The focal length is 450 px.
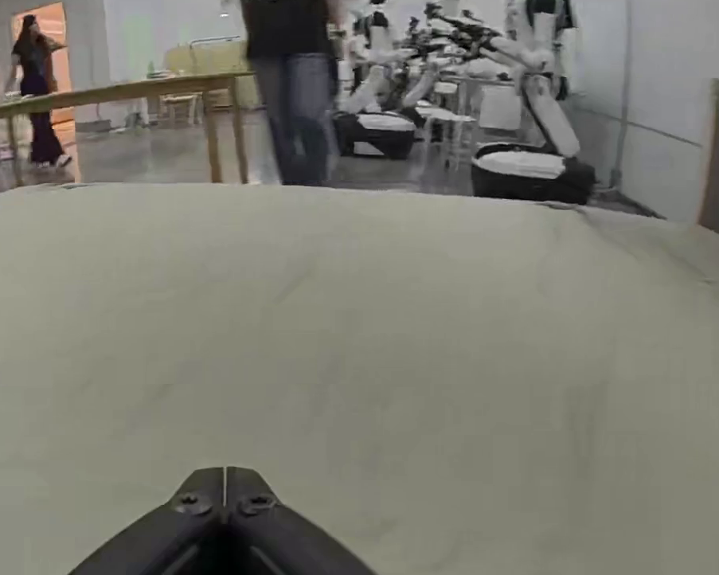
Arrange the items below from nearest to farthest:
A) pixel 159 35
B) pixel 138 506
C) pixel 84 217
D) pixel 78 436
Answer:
1. pixel 138 506
2. pixel 78 436
3. pixel 84 217
4. pixel 159 35

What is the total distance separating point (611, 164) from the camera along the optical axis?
3123mm

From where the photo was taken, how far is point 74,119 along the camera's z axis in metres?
5.988

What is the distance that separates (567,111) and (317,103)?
9.129 feet

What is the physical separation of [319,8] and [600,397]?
6.653 feet

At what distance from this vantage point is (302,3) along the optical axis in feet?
5.902

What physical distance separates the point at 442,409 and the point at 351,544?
6.10 inches

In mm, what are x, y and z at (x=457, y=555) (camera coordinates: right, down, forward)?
(71, 164, 253)

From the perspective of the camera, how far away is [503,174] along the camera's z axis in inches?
93.57

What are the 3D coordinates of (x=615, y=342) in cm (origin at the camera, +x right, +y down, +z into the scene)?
(31.0, 6.3, 49.5)

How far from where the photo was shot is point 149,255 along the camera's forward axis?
644 millimetres

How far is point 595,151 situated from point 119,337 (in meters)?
3.802

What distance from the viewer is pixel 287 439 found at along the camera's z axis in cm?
33.2

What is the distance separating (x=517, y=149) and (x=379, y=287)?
2.244 m

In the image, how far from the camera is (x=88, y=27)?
5.319 meters

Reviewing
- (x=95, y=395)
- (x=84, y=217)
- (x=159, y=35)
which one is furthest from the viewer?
(x=159, y=35)

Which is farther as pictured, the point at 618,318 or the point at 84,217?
the point at 84,217

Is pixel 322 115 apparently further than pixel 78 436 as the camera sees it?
Yes

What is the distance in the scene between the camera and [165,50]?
6.709 meters

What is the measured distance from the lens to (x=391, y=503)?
0.943 feet

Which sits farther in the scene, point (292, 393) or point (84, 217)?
point (84, 217)

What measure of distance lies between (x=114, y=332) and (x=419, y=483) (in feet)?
1.147

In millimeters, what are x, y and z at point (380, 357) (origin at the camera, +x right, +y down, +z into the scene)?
(22, 67, 443)
